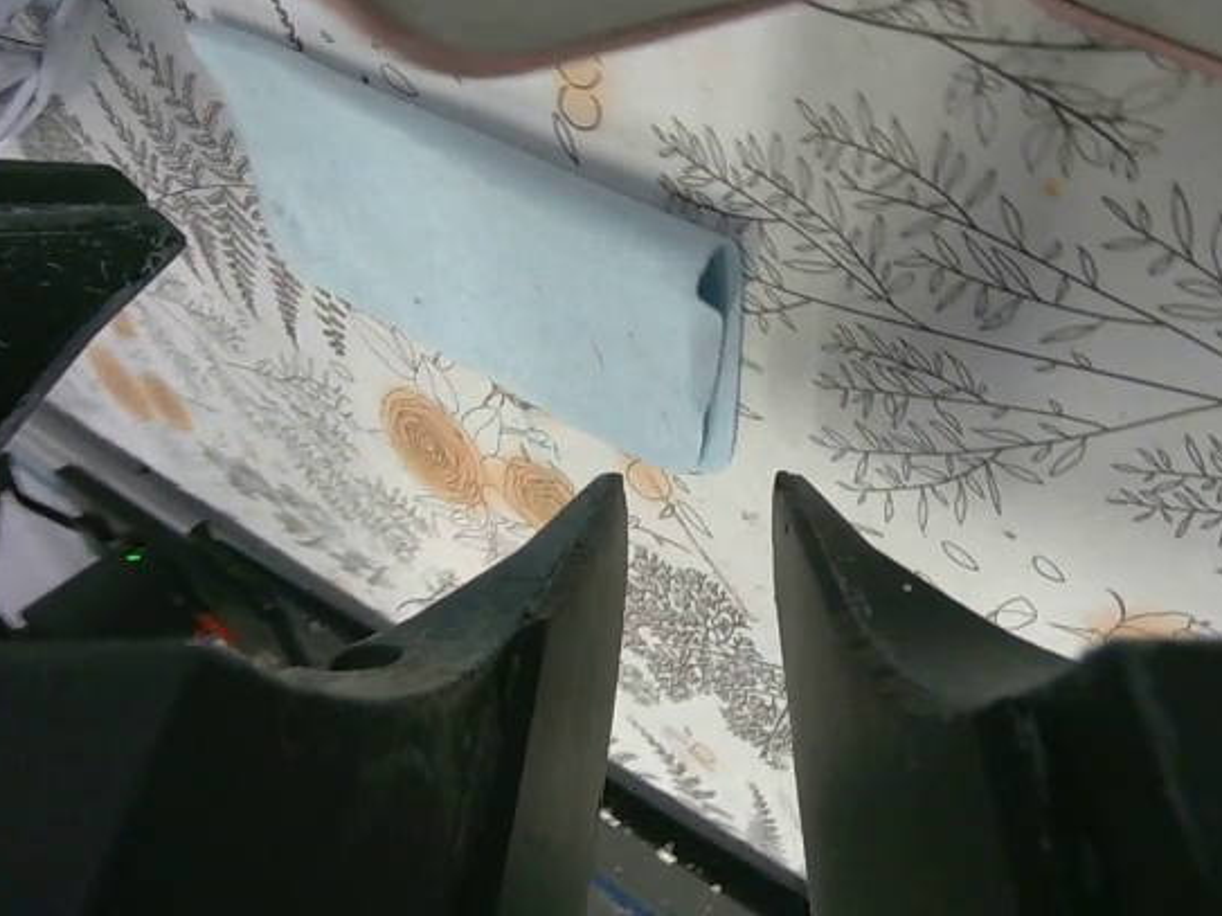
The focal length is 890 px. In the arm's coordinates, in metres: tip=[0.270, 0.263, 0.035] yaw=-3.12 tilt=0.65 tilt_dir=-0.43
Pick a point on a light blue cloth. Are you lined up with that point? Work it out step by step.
Light blue cloth: at (592, 302)
Where the gripper would land if lowered vertically: (773, 422)
Error right in the picture ≈ -0.040 m
Error up in the picture ≈ 0.015 m
Picture right, in the arm's axes = (cos(yaw), sin(yaw)) = (cos(-3.12), sin(-3.12)) = (-1.000, -0.022)
Picture up, in the arm's axes = (-sin(yaw), cos(yaw)) = (0.022, -1.000)
Move = error right × picture right + error up × picture up = -0.040 × (-1.000, -0.022) + 0.015 × (0.022, -1.000) = (0.040, -0.014) m
Target = tip + move = (0.270, 0.263) + (0.040, -0.014) = (0.310, 0.249) m
Length of the move = √(0.040² + (-0.014)²) = 0.042 m
Lined up (within 0.02 m)? 0.042 ≥ 0.02, so no
